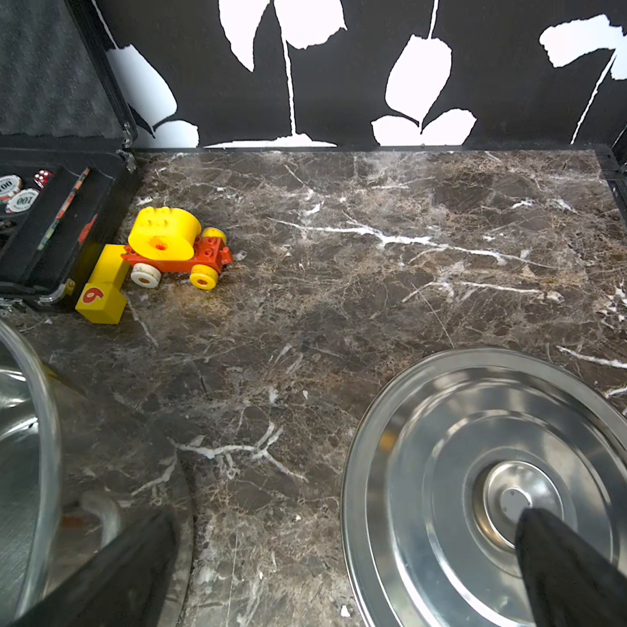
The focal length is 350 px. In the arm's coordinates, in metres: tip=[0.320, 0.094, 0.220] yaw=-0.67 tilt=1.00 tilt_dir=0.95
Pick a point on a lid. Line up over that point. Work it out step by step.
Lid: at (488, 436)
Spot straight below the gripper: (360, 536)
Gap right in the image ≈ 0.106 m
Gap up in the image ≈ 0.067 m
Image right, in the arm's axes = (cos(yaw), sin(yaw)) = (cos(-0.67), sin(-0.67)) = (0.784, -0.621)
Image up, in the arm's axes = (-sin(yaw), cos(yaw)) = (0.621, 0.784)
Move = gap right · image right + gap up · image up = 0.106 · (0.784, -0.621) + 0.067 · (0.621, 0.784) = (0.125, -0.013) m
New position = tip + move = (0.320, 0.094) + (0.125, -0.013) = (0.445, 0.081) m
Length of the move = √(0.125² + (-0.013)²) = 0.126 m
Already lined up (within 0.02 m)? 0.126 ≥ 0.02, so no
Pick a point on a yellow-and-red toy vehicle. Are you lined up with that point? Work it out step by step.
Yellow-and-red toy vehicle: at (171, 244)
Spot straight below the gripper: (360, 536)
Gap right in the image ≈ -0.183 m
Gap up in the image ≈ 0.230 m
Image right, in the arm's axes = (cos(yaw), sin(yaw)) = (cos(-0.67), sin(-0.67)) = (0.784, -0.621)
Image up, in the arm's axes = (-sin(yaw), cos(yaw)) = (0.621, 0.784)
Move = gap right · image right + gap up · image up = -0.183 · (0.784, -0.621) + 0.230 · (0.621, 0.784) = (-0.001, 0.294) m
New position = tip + move = (0.320, 0.094) + (-0.001, 0.294) = (0.319, 0.388) m
Length of the move = √((-0.001)² + 0.294²) = 0.294 m
Lined up (within 0.02 m)? 0.294 ≥ 0.02, so no
